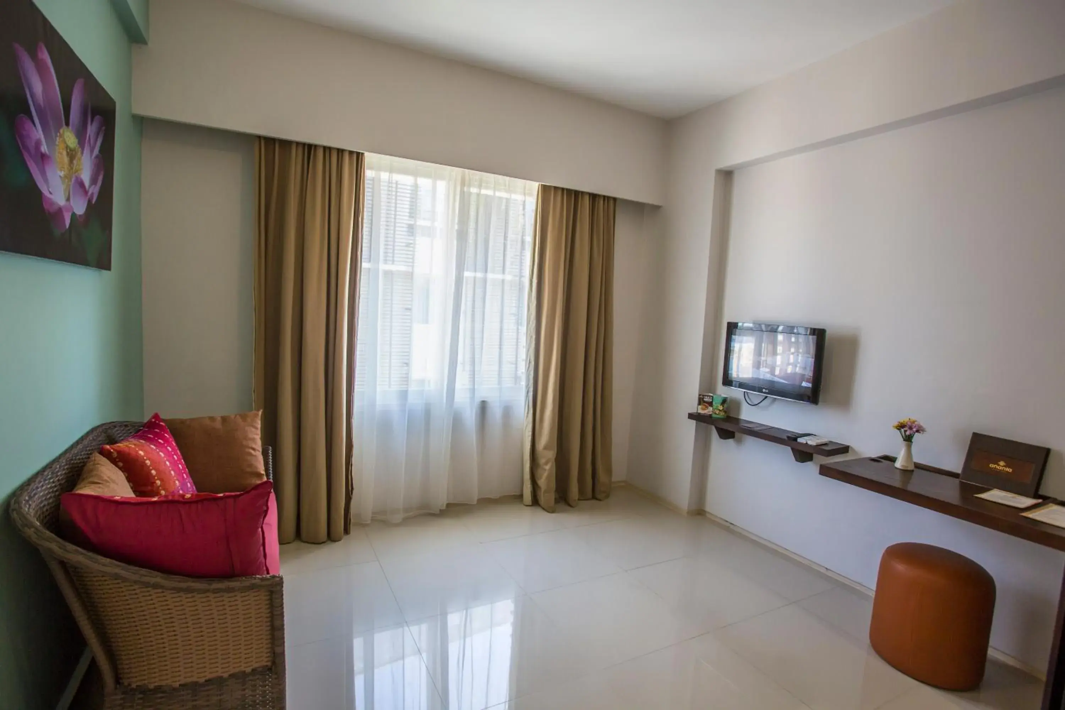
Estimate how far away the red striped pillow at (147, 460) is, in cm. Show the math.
Edge pixels: (148, 419), (193, 494)
Real span ≈ 29.0 cm
Span in pixels = √((193 − 148)² + (494 − 419)²) = 87 px
Focal length ≈ 520 px
Distance from the camera = focal length × real span / span in pixels = 520 × 29.0 / 87 = 173.3 cm
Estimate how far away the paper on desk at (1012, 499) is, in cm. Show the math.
Edge pixels: (975, 494), (1041, 500)
Real span ≈ 26.0 cm
Span in pixels = √((1041 − 975)² + (500 − 494)²) = 66 px
Distance from the camera = focal length × real span / span in pixels = 520 × 26.0 / 66 = 204.8 cm
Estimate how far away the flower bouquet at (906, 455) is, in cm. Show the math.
Edge pixels: (909, 417), (911, 470)
Real span ≈ 24.5 cm
Span in pixels = √((911 − 909)² + (470 − 417)²) = 53 px
Distance from the camera = focal length × real span / span in pixels = 520 × 24.5 / 53 = 240.4 cm
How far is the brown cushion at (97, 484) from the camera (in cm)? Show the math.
Edge pixels: (119, 469), (64, 537)
Real span ≈ 25.1 cm
Span in pixels = √((119 − 64)² + (537 − 469)²) = 87 px
Distance from the camera = focal length × real span / span in pixels = 520 × 25.1 / 87 = 150.0 cm
